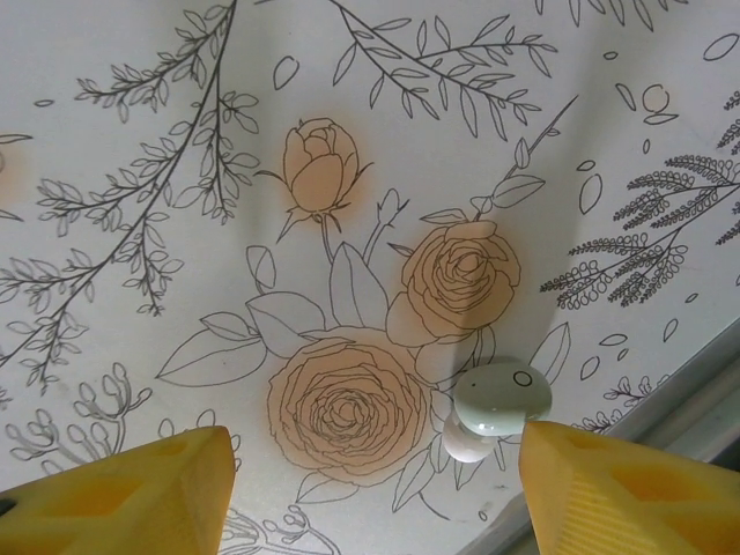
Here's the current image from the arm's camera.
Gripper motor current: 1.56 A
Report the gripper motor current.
The gripper motor current is 1.56 A.
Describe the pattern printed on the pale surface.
orange-tinted flowers and outlined leaves
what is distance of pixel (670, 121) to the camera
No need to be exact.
98 millimetres
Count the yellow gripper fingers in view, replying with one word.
Two
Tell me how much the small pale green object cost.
I can't tell its price from a photo.
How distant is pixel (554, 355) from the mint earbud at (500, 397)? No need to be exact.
22 millimetres
